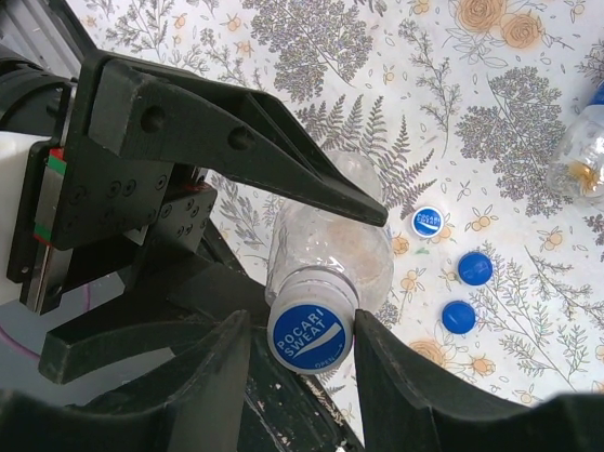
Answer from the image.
comparing the bottle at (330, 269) and the white cap at (313, 308), the one that's actually smaller is the white cap.
If the robot picked up the blue cap at (458, 313), it would carry it to the white cap at (313, 308) by moving it to the left in the frame.
camera-frame move from the blue cap at (458, 313) to the bottle at (330, 269): 133 mm to the left, 43 mm up and 236 mm back
